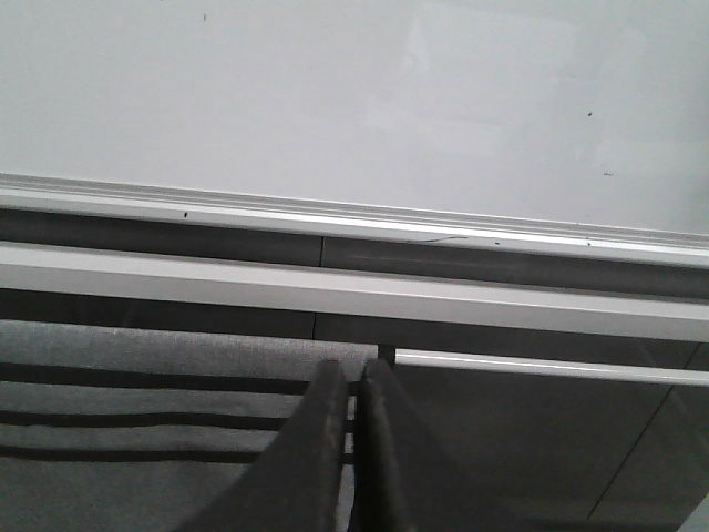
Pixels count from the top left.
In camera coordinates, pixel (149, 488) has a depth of 42.9 cm.
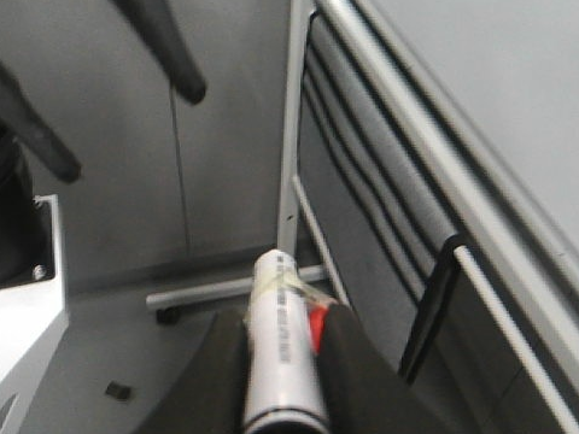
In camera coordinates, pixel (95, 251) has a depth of 117.1 cm.
